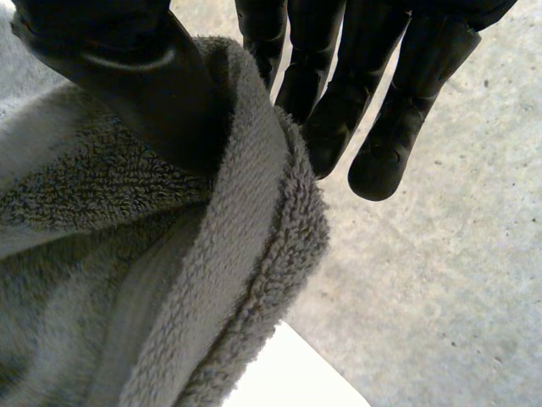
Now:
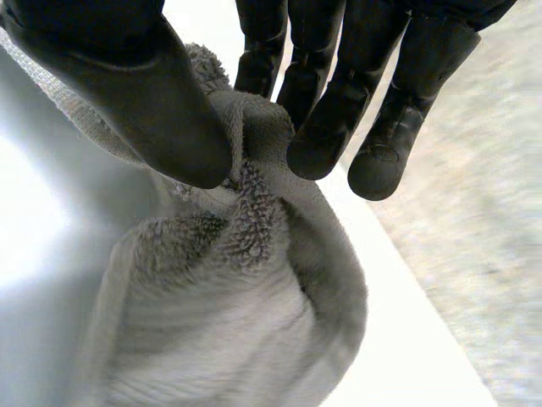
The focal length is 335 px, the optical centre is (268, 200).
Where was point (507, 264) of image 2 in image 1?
[326, 290]
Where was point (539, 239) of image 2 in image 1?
[338, 268]
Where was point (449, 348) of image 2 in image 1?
[306, 363]
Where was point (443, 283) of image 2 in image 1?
[294, 315]
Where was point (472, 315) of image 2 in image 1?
[318, 332]
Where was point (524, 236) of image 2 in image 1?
[330, 269]
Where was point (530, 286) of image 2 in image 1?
[343, 301]
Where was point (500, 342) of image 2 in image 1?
[339, 344]
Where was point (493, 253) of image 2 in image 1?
[316, 285]
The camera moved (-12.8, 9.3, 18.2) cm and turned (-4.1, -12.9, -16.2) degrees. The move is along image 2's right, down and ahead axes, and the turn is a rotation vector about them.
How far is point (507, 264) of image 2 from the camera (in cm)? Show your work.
Match in image 1: (326, 290)
Lens distortion: small
Without the rotation = (326, 290) rotated by (4.1, 12.9, 16.2) degrees = (379, 293)
Parallax in x = 379 - 507 = -128 px
Pixels from centre = 379 - 268 = 111 px
Depth = (focal length * move right - pixels from centre * move ahead) / parallax = (335 * (-12.8) - 111 * 18.2) / (-128) = (-4288 - 2020.2) / (-128) = -6308.2 / (-128) = 49.3 cm
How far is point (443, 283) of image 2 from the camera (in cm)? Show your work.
Match in image 1: (294, 315)
Lens distortion: small
Without the rotation = (294, 315) rotated by (4.1, 12.9, 16.2) degrees = (339, 306)
Parallax in x = 339 - 443 = -104 px
Pixels from centre = 339 - 268 = 71 px
Depth = (focal length * move right - pixels from centre * move ahead) / parallax = (335 * (-12.8) - 71 * 18.2) / (-104) = (-4288 - 1292.2) / (-104) = -5580.2 / (-104) = 53.7 cm
